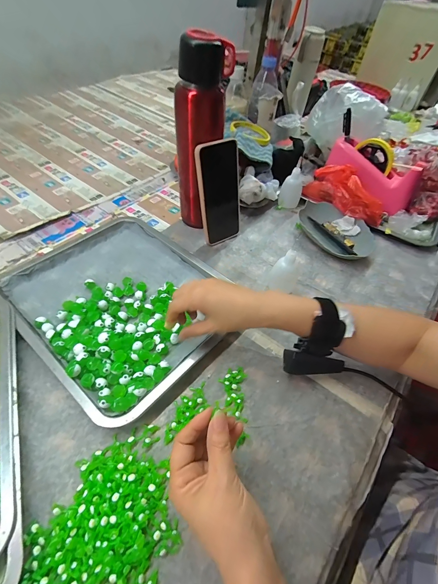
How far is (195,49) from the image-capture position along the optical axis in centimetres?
36.7

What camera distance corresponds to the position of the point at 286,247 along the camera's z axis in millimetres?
529

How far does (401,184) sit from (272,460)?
0.569 meters

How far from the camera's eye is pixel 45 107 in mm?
845

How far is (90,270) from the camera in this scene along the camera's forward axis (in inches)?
17.81

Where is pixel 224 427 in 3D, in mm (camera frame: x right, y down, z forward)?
(5, 118, 224)

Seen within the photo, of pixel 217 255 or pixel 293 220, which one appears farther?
pixel 293 220

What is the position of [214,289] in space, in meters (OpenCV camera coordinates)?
(-0.006, 0.000, 0.308)

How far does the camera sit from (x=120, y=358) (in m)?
0.336

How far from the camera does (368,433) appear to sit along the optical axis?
12.21 inches

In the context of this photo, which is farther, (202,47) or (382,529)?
(202,47)

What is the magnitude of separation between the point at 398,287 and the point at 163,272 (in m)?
0.403

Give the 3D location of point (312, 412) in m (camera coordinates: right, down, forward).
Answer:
(0.115, 0.151, 0.322)

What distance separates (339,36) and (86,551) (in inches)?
79.12

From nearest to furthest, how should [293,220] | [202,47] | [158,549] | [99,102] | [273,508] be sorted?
[158,549] < [273,508] < [202,47] < [293,220] < [99,102]

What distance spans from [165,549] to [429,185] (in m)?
0.743

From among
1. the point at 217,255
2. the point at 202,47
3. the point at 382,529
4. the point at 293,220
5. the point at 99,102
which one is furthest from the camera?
the point at 99,102

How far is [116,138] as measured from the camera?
0.763 m

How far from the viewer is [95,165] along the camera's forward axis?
2.214 ft

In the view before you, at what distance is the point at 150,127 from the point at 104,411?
32.05 inches

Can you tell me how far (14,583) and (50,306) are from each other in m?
0.303

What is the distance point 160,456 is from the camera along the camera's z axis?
0.282 meters

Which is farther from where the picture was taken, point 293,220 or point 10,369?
point 293,220
